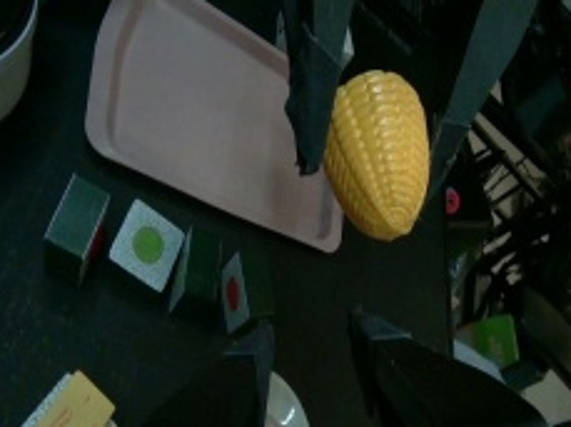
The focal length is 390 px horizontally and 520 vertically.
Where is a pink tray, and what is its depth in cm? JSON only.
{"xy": [183, 96], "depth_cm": 31.5}
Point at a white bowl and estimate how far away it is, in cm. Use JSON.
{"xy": [6, 78], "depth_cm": 21.2}
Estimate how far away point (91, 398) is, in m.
0.198
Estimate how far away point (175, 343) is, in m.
0.263
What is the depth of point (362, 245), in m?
0.385
